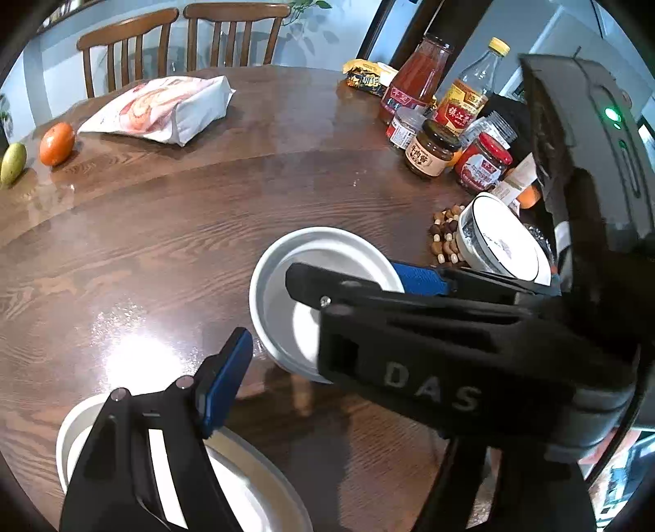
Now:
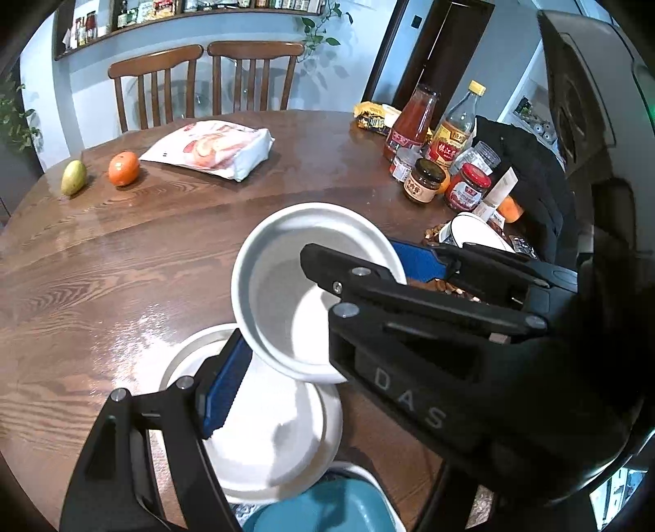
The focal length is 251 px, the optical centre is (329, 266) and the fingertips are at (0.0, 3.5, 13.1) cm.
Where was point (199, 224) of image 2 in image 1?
[129, 206]
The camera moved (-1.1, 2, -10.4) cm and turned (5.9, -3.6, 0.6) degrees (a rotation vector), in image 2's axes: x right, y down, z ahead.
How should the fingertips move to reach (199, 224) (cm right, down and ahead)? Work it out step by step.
Match in image 1: (129, 206)
Lens distortion: too large to triangulate
Depth by eye ≈ 28.8 cm
Right of the camera ≈ -16.5 cm
Down from the camera ≈ -5.5 cm
Offset = (right, down, depth) − fingertips = (-16.5, -5.5, 28.8) − (0.0, 3.5, 13.1) = (-16.5, -9.0, 15.7) cm
Between the fingers? no
